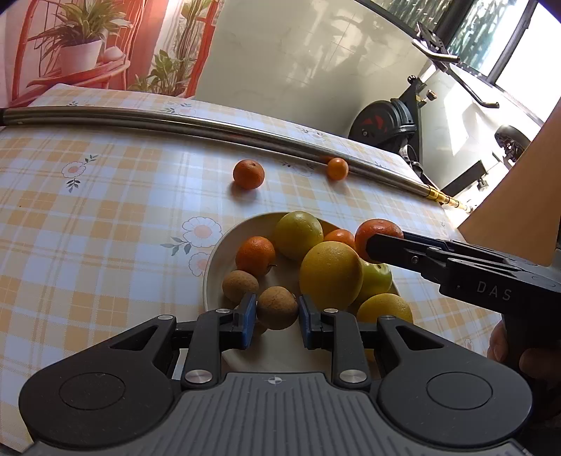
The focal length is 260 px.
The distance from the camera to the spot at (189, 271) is 21 centimeters.
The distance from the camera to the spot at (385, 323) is 9 centimeters.
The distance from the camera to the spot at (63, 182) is 21 centimeters.
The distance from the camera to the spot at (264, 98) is 135 centimeters.
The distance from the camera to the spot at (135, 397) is 5 centimeters.
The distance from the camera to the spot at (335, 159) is 40 centimeters.
